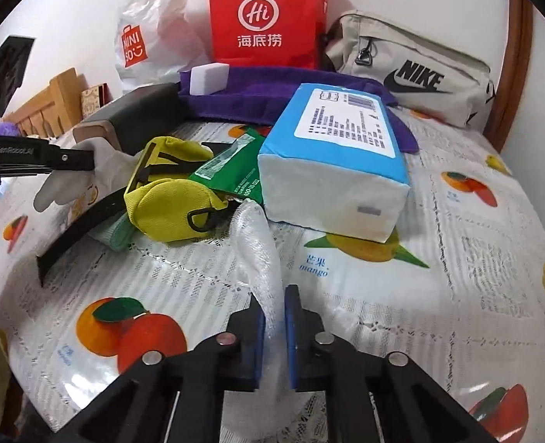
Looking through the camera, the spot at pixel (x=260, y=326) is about 88 millimetres away.
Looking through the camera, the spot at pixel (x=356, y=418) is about 41 millimetres away.
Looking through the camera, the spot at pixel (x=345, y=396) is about 49 millimetres away.
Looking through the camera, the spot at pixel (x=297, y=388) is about 63 millimetres away.
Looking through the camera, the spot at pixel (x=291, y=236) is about 157 millimetres away.
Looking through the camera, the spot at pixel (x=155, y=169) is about 165 millimetres away.
